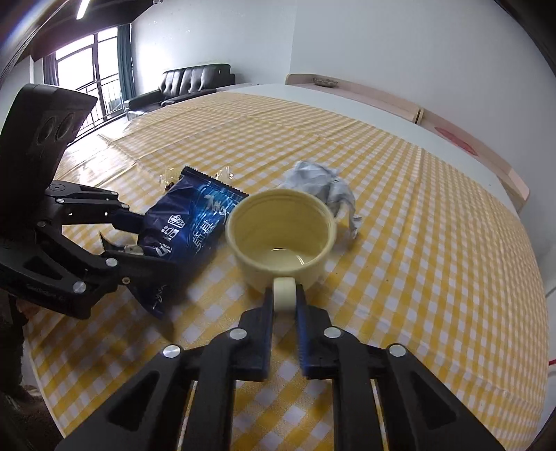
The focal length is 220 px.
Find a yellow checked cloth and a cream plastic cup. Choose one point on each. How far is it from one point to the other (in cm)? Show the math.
Yellow checked cloth: at (439, 273), depth ≈ 19.0 cm
Cream plastic cup: at (280, 233), depth ≈ 17.1 cm
Offset in the image plane ≈ 18.0 cm
Depth offset = 19.0 - 17.1 = 1.9 cm
Straight-line distance = √(offset in the image plane² + depth offset²) = √(18.0² + 1.9²) = 18.1 cm
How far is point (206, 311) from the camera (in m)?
0.142
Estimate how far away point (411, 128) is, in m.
0.653
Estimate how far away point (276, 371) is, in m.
0.120
